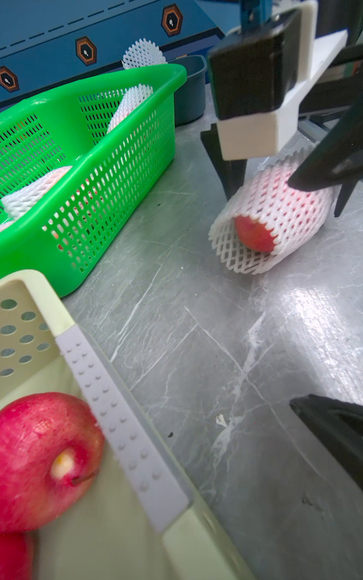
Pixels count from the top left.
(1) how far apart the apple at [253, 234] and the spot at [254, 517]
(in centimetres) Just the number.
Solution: 16.9
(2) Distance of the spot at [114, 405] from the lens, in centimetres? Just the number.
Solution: 7.5
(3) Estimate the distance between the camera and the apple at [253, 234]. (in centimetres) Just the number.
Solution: 15.8
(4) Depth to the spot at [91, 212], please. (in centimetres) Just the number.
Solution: 19.9
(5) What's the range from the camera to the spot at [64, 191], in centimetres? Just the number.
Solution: 14.8
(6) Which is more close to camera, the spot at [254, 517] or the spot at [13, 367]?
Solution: spot at [254, 517]
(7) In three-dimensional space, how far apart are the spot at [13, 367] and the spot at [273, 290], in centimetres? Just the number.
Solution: 20.5
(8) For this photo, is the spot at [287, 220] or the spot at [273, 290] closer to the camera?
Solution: spot at [287, 220]
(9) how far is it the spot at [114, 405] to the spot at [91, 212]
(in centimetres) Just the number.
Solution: 17.8
